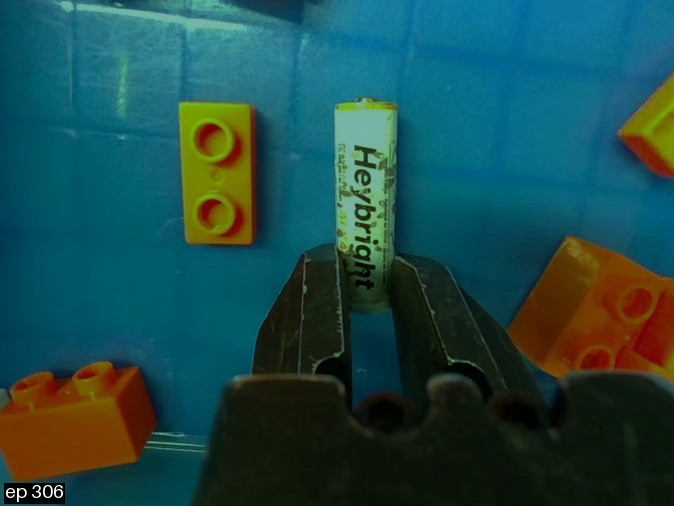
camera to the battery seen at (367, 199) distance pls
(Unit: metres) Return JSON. {"answer_m": 0.105}
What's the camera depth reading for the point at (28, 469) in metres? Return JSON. {"answer_m": 0.105}
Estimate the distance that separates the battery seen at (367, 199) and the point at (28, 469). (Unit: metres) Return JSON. {"answer_m": 0.105}
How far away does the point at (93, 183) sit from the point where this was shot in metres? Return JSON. {"answer_m": 0.107}
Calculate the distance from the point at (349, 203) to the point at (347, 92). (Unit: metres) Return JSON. {"answer_m": 0.026}
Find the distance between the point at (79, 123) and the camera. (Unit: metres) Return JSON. {"answer_m": 0.104}
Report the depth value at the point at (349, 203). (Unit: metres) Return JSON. {"answer_m": 0.106}
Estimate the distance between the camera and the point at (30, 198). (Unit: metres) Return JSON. {"answer_m": 0.106}
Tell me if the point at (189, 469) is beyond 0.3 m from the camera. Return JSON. {"answer": false}
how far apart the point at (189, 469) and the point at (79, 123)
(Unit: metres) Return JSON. {"answer_m": 0.095}
